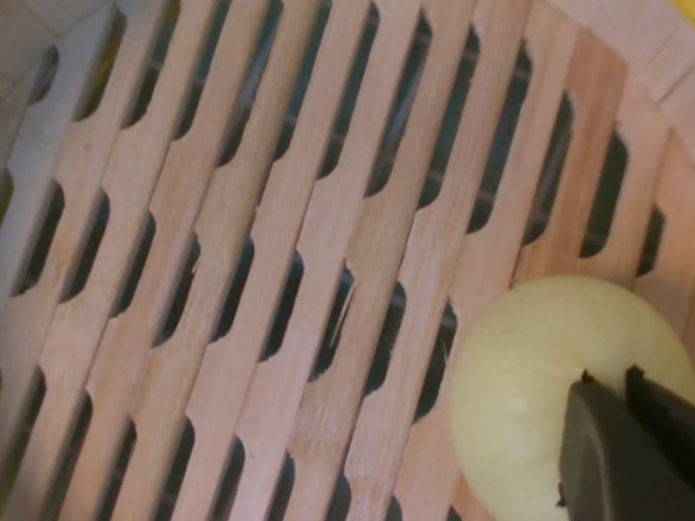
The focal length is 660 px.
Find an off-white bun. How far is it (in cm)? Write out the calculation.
Position in the image: (569, 326)
Edges: (463, 470), (649, 306)
Size in the image = √((649 - 463)² + (470 - 306)²) = 248 px
Real size ≈ 5.2 cm
Depth = focal length × real size / size in the image = 660 × 5.2 / 248 = 13.8 cm
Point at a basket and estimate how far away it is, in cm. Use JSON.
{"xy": [221, 196], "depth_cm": 17.8}
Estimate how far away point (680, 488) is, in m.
0.08
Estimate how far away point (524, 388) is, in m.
0.13
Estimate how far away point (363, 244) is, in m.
0.17
